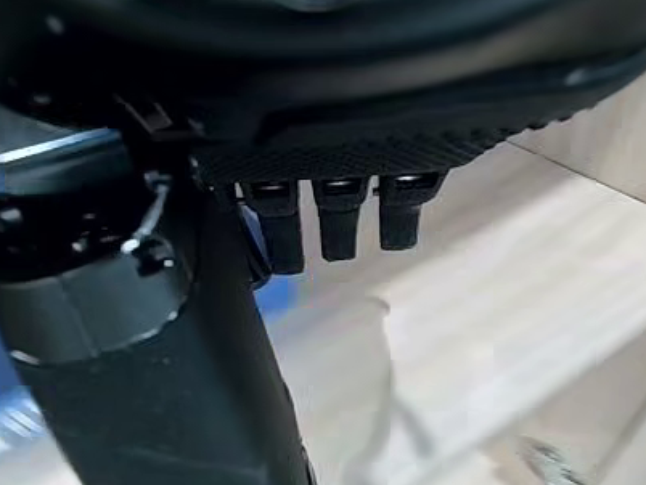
Input: Give me the range from the camera to the spot at column 211, row 252. I need it in cm.
Output: 6.3 cm
Input: is the spot at column 201, row 429 closer than 8 cm to the camera
Output: yes
Input: The spot at column 24, row 281 is how far from the camera? I need it in cm.
Output: 5.0 cm
Input: Is the separation between the spot at column 147, row 423 and the camera under 3 cm?
Output: no
Input: is the camera less than 2.4 cm away from the spot at column 605, row 7
Output: no
